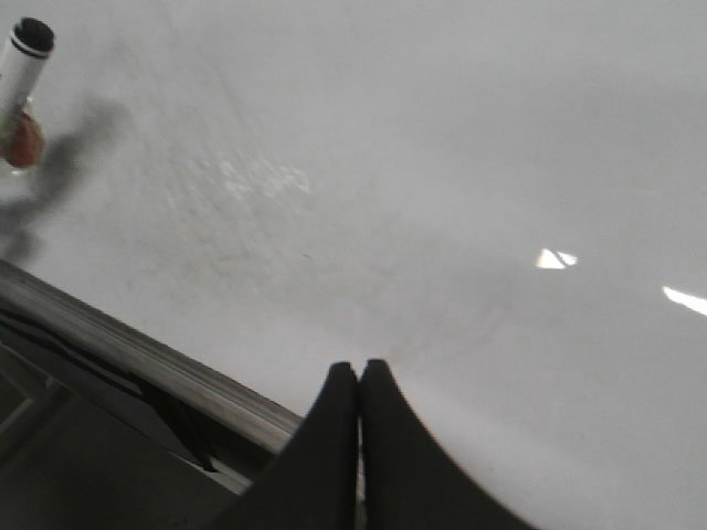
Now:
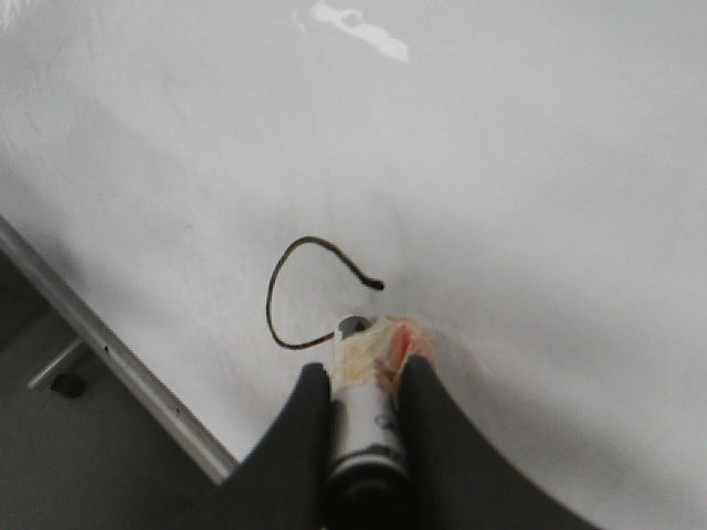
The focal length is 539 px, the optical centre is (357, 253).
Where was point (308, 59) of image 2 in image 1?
out of view
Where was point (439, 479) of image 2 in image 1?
on the gripper
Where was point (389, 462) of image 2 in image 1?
on the gripper
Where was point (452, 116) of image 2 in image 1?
out of view
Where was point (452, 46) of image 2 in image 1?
out of view
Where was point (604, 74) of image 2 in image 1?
out of view
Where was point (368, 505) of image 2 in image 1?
moved
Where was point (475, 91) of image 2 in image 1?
out of view
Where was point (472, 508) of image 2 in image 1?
on the gripper
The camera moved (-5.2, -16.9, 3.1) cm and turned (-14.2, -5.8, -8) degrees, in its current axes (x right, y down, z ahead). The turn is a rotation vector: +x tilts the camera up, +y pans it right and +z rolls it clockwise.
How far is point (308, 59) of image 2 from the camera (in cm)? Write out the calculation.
In image 1: out of view, so can't triangulate
Depth ≈ 19.7 cm
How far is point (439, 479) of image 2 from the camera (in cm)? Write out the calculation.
In image 1: it moves with the camera, so can't triangulate
Depth ≈ 7.0 cm
